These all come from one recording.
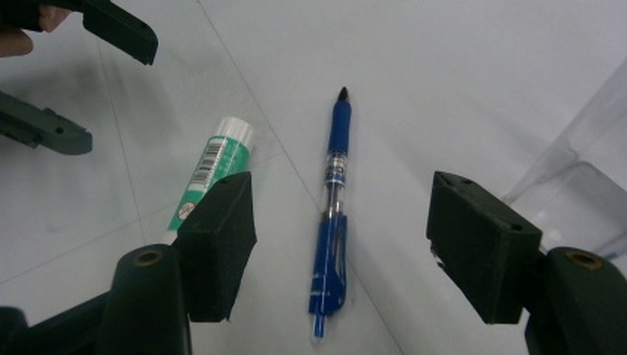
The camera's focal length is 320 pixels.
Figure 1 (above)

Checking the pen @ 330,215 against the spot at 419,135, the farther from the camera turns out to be the spot at 419,135.
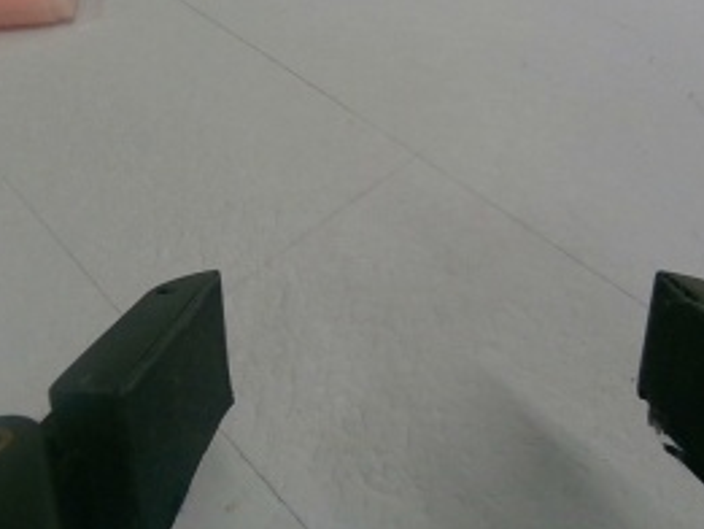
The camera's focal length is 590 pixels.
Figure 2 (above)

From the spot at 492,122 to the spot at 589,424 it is 10.2 centimeters.
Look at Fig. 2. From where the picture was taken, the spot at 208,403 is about 8.9 centimeters away.
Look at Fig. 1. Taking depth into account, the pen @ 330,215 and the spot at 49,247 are 15.8 centimeters apart.
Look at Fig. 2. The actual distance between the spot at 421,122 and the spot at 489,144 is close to 2.3 centimeters.
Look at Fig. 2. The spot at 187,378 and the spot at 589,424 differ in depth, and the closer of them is the spot at 187,378.
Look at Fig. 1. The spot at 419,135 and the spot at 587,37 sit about 14.8 centimeters from each other.
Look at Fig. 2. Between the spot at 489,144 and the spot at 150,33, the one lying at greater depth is the spot at 150,33.
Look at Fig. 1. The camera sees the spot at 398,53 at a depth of 23.0 centimeters.
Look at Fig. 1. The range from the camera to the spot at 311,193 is 18.0 centimeters.
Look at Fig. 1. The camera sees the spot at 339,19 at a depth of 25.7 centimeters.
